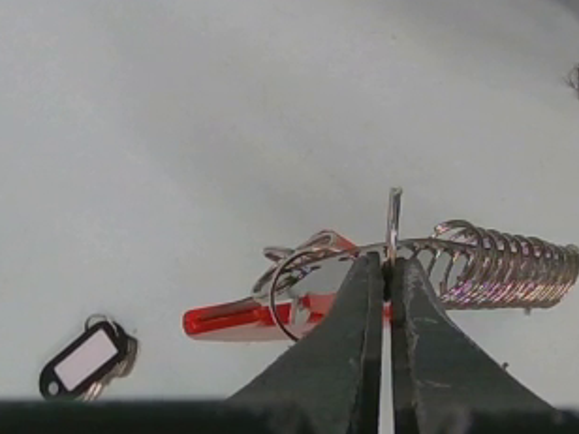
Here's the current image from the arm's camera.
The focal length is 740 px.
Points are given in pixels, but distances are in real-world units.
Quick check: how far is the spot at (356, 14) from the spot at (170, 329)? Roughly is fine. 18 centimeters or so.
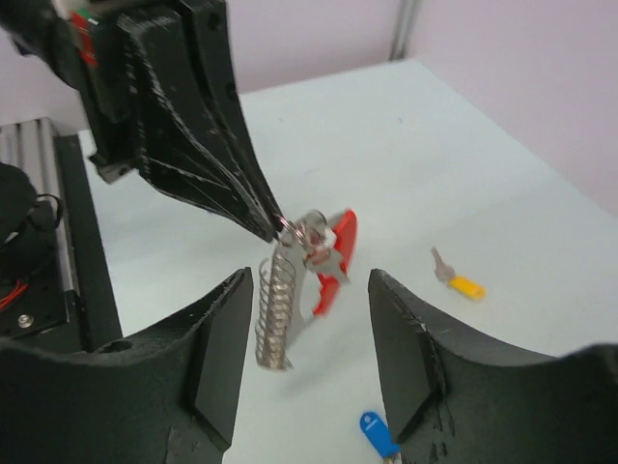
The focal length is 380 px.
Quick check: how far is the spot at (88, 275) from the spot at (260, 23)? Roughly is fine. 52 centimeters or so.
